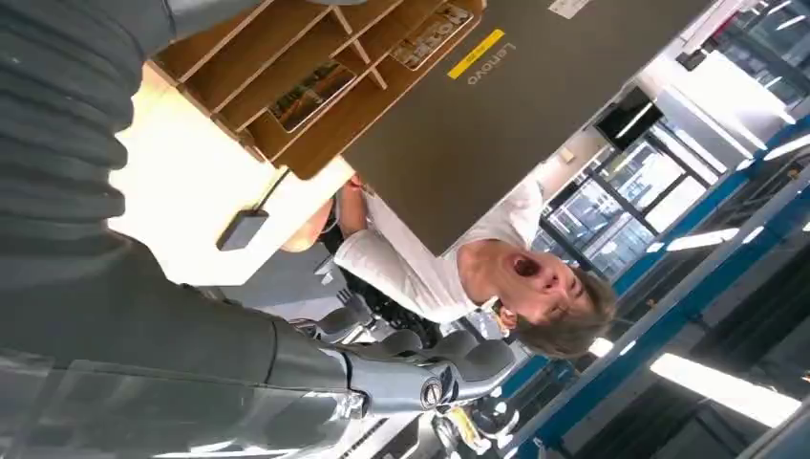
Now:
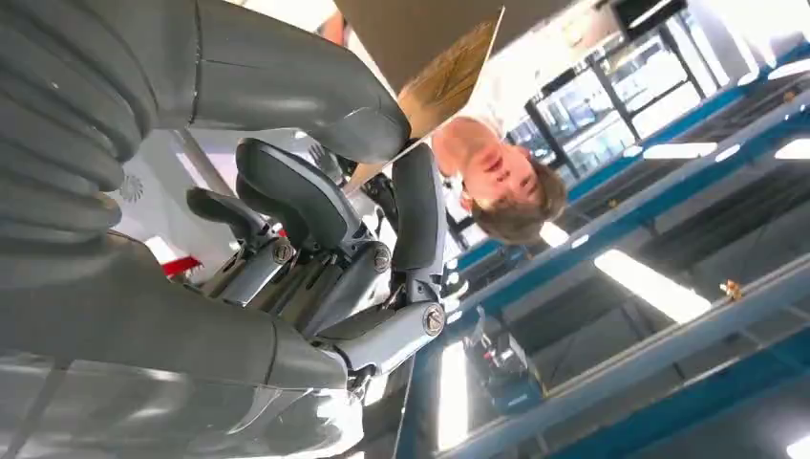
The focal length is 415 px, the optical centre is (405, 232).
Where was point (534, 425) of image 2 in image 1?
out of view
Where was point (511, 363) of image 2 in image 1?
out of view
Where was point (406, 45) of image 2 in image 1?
[421, 196]
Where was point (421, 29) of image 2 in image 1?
[433, 181]
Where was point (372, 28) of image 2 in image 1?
[390, 187]
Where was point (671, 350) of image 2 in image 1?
out of view
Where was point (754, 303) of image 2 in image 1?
out of view
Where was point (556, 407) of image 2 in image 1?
out of view
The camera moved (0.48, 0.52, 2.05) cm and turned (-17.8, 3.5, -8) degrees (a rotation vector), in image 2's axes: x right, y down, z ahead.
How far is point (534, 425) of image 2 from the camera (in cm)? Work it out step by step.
Same point in image 1: out of view, so can't triangulate
Estimated depth ≈ 238.6 cm
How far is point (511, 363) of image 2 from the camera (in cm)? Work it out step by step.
Same point in image 1: out of view, so can't triangulate
Estimated depth ≈ 236.3 cm
